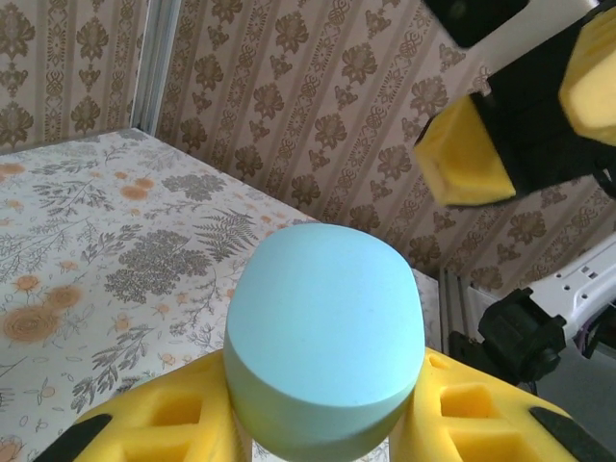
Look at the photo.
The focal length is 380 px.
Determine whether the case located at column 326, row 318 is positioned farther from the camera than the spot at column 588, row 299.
No

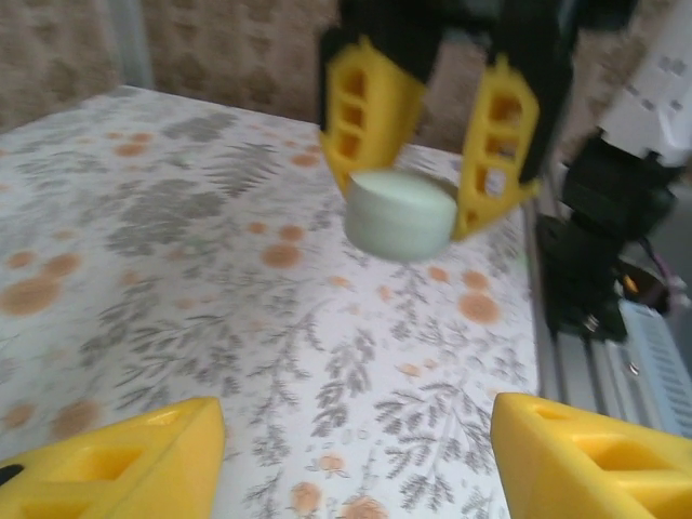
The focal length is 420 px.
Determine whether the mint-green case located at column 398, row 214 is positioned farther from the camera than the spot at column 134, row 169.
No

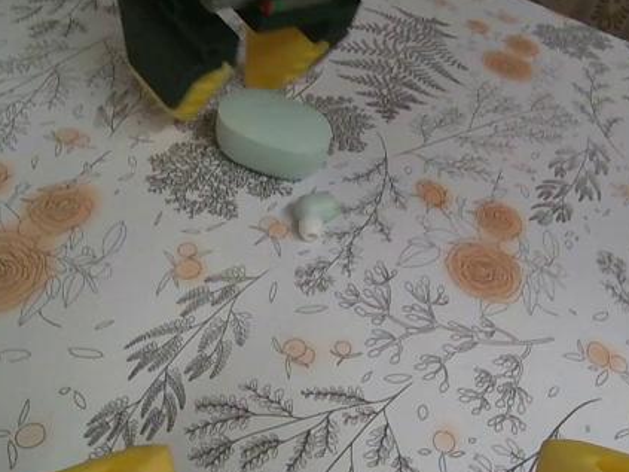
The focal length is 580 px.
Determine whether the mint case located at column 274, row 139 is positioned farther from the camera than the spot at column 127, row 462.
Yes

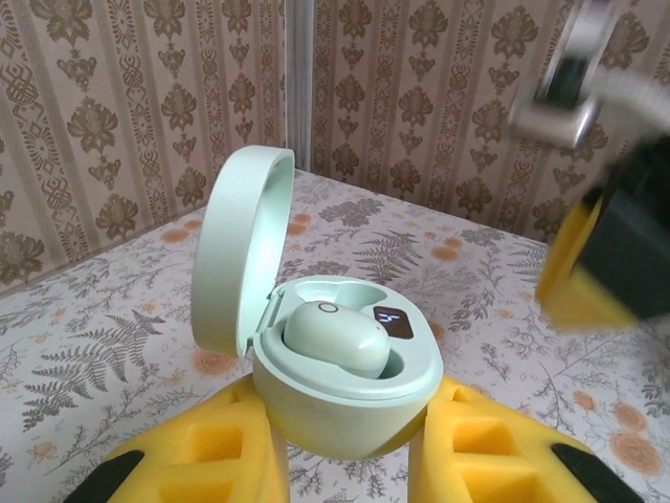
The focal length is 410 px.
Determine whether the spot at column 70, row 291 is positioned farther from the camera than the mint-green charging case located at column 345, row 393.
Yes

